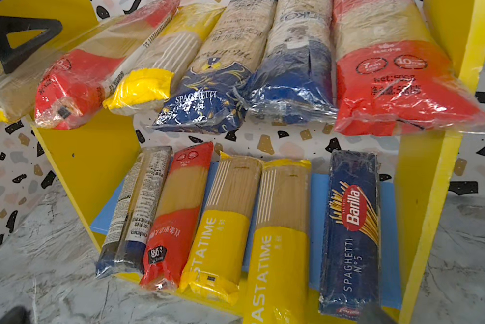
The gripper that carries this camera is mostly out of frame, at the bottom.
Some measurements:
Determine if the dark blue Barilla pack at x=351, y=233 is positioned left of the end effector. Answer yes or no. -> no
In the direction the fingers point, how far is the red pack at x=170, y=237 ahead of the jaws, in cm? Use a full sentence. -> The red pack at x=170, y=237 lies ahead of the gripper tips, along the gripper axis, by 30.9 centimetres.
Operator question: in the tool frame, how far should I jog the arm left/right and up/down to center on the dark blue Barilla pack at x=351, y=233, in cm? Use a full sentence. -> To line the gripper up with the dark blue Barilla pack at x=351, y=233 in its own frame, it should move 20.7 centimetres to the right and 21.4 centimetres down.
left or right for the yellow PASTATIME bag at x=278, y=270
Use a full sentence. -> Measured against the claw, the yellow PASTATIME bag at x=278, y=270 lies right.
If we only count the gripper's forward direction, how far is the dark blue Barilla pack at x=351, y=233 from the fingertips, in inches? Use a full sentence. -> The dark blue Barilla pack at x=351, y=233 lies ahead of the gripper tips, along the gripper axis, by 10.5 inches.
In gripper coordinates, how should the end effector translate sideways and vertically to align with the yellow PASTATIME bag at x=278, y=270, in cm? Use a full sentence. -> In the end effector's frame, pointing the fingers straight at the yellow PASTATIME bag at x=278, y=270 calls for a shift of 11.1 centimetres to the right and 24.8 centimetres down.
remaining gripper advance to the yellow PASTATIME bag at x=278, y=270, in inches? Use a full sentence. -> Along the tool axis, the yellow PASTATIME bag at x=278, y=270 sits beyond the tool tip by 9.5 inches.
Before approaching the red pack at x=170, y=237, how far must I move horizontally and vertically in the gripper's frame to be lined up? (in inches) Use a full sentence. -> In the tool frame, pointing the fingers straight at the red pack at x=170, y=237 calls for a shift of 1.2 inches to the left and 10.2 inches down.
